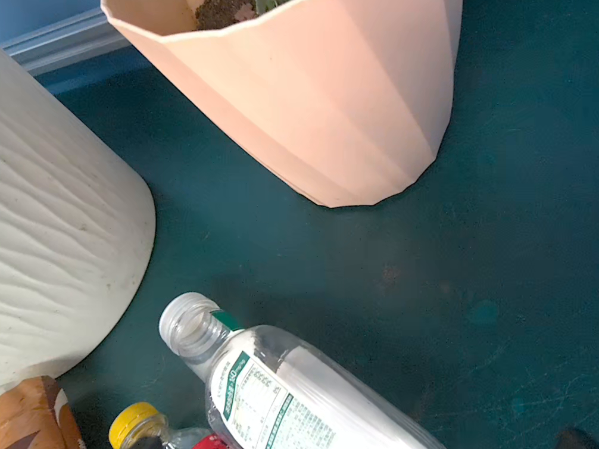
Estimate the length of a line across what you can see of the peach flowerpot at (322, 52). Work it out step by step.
Physical span ≈ 16.5 cm
Opposite edges: (142, 52), (455, 52)
Span in pixels = 455 − 142 = 313 px
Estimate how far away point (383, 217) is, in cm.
31.2
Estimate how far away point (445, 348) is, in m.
0.257
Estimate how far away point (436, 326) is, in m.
0.265
